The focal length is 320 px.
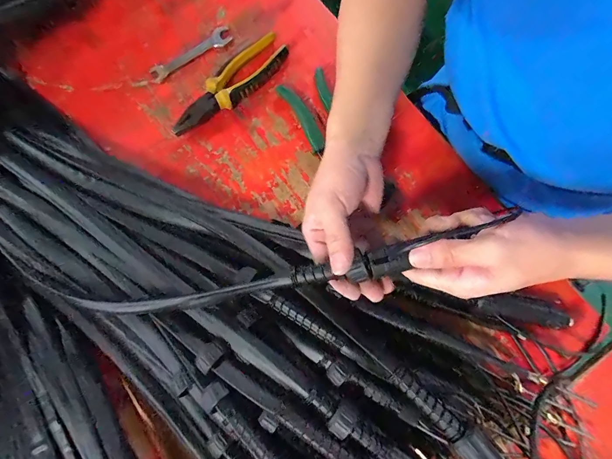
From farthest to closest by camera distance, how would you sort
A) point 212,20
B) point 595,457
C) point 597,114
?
point 212,20 > point 595,457 > point 597,114

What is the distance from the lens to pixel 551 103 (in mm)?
333

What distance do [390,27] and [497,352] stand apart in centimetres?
39.2

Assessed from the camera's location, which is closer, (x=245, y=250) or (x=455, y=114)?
(x=245, y=250)

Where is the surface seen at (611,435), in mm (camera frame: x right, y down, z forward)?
(345, 233, 361)

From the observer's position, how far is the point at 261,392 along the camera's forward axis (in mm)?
304

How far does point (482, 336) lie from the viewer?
39.1 cm

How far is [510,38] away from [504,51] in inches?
0.48

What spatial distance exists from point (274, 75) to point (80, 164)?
0.287 m

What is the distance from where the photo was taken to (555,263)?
249mm

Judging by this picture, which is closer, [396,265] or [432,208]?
[396,265]

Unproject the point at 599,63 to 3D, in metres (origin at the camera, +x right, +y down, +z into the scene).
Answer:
(0.274, -0.155, 0.297)

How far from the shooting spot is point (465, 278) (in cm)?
27.1

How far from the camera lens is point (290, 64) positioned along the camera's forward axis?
1.547 feet

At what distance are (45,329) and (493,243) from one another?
472 millimetres

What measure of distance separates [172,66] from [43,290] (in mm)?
345

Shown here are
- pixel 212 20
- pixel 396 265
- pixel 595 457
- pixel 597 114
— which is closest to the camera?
pixel 396 265

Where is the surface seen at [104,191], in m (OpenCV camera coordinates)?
(-0.252, -0.047, 0.399)

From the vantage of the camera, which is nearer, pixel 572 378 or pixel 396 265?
pixel 396 265

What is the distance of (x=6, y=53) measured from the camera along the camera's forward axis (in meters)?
0.446

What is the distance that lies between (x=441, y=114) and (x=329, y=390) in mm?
384

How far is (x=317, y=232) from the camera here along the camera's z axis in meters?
0.320

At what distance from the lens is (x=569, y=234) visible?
0.246 meters
